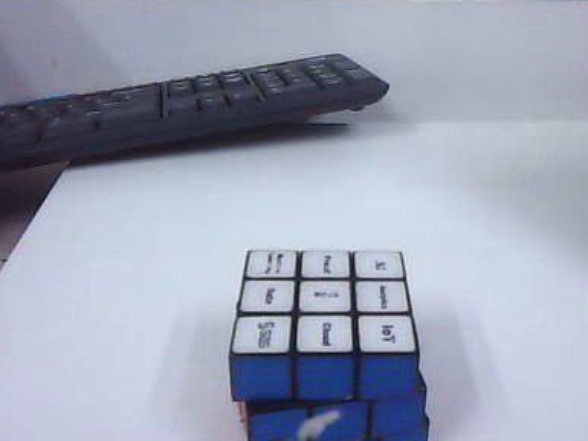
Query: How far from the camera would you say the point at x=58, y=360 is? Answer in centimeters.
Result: 29.0
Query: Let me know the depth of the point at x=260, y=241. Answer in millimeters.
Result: 365
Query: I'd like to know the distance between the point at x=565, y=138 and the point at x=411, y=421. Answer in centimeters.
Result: 33.3
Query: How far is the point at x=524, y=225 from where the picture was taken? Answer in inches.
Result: 15.0
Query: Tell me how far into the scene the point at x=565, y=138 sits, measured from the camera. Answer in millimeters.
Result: 492
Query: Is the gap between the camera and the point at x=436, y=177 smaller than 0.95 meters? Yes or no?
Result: Yes.
